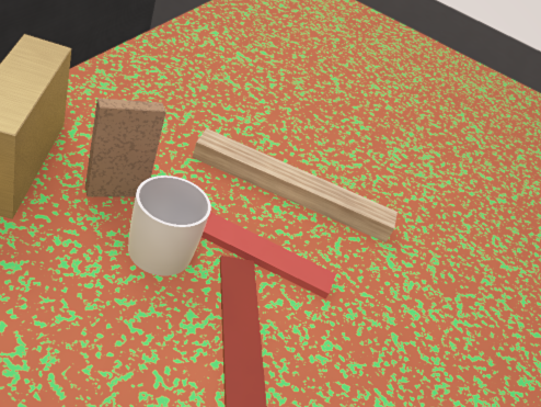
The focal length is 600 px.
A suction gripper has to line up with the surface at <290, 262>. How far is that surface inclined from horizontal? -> 0 deg
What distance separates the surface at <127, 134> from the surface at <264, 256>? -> 6.6 inches
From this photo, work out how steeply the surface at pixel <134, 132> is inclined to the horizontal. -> 90 deg
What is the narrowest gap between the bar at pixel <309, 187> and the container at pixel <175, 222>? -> 4.8 inches
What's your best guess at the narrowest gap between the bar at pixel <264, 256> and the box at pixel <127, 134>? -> 0.4 inches
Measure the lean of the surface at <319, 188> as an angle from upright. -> 89 deg
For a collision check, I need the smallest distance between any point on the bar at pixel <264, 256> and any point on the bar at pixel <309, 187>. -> 3.0 inches
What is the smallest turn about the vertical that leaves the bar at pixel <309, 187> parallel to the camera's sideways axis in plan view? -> 16 deg
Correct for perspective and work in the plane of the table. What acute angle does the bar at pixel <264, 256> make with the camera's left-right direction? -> 19 deg
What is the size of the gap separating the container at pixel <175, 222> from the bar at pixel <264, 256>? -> 0.5 inches
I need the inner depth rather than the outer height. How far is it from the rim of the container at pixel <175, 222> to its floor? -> 2.3 inches
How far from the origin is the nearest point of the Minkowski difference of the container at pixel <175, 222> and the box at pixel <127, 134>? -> 1.6 inches
